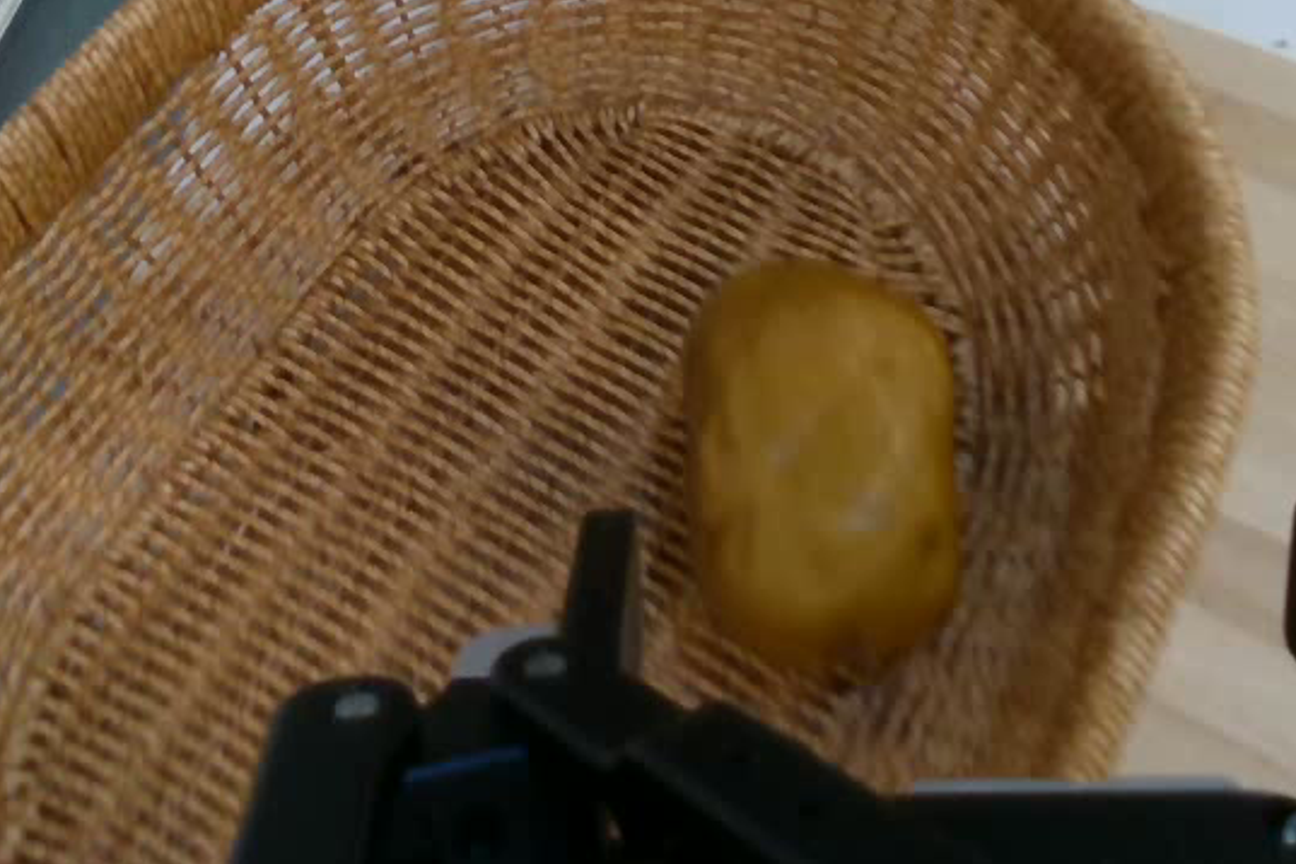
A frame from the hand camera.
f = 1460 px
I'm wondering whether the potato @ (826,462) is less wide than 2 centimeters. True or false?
False.
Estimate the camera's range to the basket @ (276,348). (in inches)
Approximately 14.6 inches.
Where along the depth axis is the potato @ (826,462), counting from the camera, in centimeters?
I'd estimate 28.9 centimeters.
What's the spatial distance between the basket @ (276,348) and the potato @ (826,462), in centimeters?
About 15.6 centimeters.
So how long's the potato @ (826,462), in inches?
It's about 3.7 inches long.
